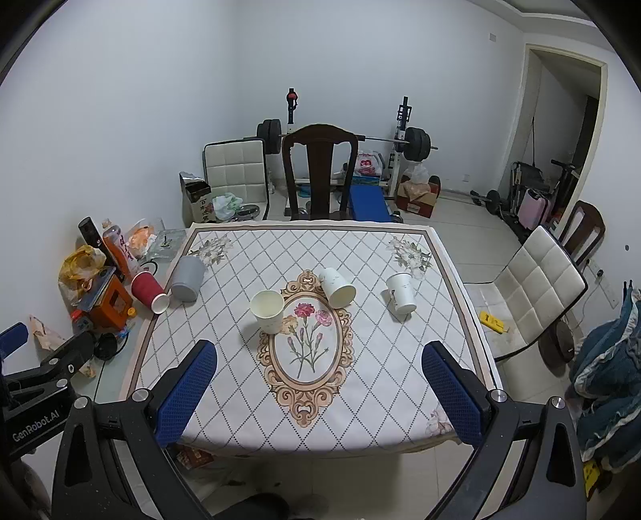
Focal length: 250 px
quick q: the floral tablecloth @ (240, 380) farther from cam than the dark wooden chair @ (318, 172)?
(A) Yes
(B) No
B
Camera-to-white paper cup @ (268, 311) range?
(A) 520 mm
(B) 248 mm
A
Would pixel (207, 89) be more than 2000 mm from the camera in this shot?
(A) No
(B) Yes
A
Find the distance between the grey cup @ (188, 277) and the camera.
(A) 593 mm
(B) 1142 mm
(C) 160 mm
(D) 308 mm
A
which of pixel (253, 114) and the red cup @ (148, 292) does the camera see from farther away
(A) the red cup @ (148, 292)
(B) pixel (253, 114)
B
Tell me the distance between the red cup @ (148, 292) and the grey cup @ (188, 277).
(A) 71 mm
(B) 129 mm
B
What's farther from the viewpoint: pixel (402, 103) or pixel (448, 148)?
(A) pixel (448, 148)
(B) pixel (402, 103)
A
